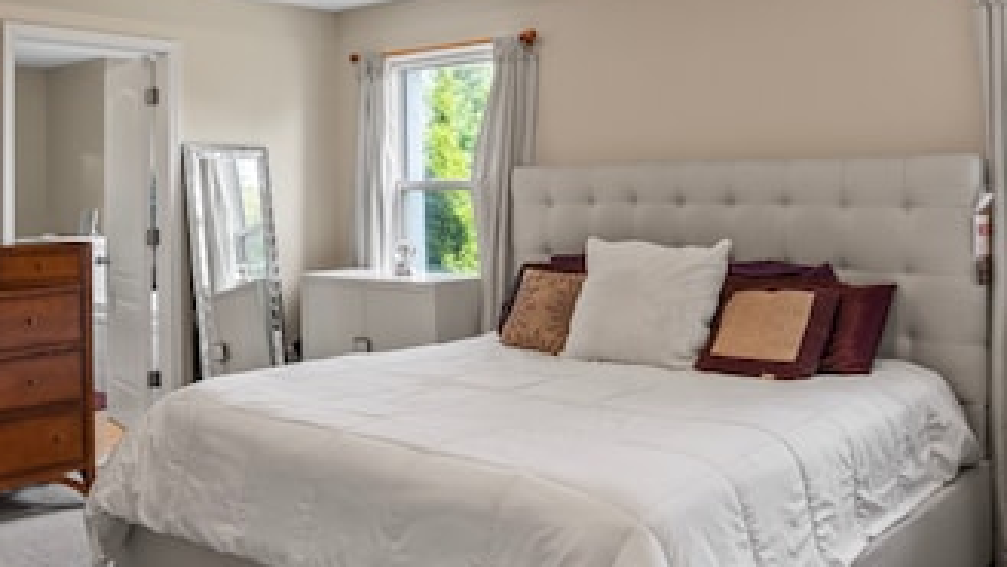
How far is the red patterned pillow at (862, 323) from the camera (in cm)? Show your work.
Opposite edges: (868, 283), (847, 374)
Actual span ≈ 31.4 cm
Apparent span = √((868 - 847)² + (374 - 283)²) = 93 px
Focal length ≈ 1020 px
Distance from the camera = focal length × actual span / apparent span = 1020 × 31.4 / 93 = 344.4 cm
